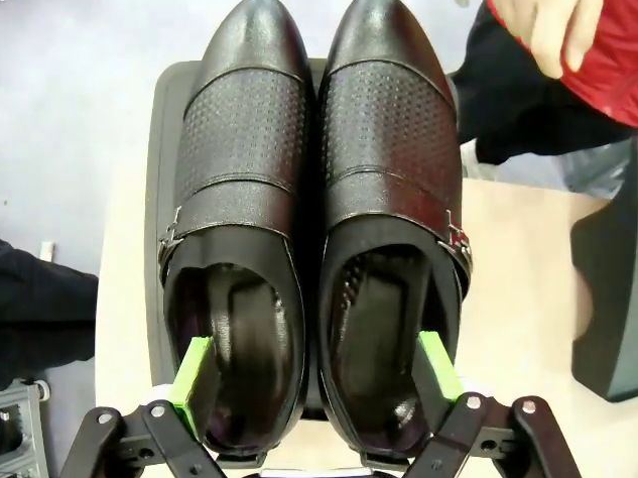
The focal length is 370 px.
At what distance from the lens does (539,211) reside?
1.090 feet

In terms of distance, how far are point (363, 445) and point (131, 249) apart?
28.5 centimetres

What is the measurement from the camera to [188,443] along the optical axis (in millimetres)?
78

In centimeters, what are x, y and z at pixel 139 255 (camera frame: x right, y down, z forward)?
(-17.6, 1.6, 33.0)

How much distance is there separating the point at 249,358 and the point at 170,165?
14.5 centimetres

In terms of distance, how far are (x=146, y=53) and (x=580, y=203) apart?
5.615 feet

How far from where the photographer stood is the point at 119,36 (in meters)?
1.422

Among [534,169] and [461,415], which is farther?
[534,169]

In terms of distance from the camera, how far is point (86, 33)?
1440 mm

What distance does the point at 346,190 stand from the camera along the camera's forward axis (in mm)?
158

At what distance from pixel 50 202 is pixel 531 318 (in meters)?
1.698

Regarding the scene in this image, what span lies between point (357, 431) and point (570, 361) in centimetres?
28.4

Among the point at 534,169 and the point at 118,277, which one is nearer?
the point at 118,277

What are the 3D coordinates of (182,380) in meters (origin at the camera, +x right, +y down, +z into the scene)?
(-0.044, 0.046, 0.106)

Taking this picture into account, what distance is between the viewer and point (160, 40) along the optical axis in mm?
1405

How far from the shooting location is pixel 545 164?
1.268 metres

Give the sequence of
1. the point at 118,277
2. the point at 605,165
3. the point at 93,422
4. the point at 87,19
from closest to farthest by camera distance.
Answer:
the point at 93,422
the point at 118,277
the point at 605,165
the point at 87,19

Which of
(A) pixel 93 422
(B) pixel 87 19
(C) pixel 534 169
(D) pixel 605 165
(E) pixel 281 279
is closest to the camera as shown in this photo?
(A) pixel 93 422

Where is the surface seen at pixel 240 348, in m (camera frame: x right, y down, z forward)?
(-0.036, 0.051, 0.162)

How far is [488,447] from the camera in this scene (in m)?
0.088

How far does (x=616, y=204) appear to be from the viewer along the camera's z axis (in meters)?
0.253

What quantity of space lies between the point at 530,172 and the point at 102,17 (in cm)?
220.1
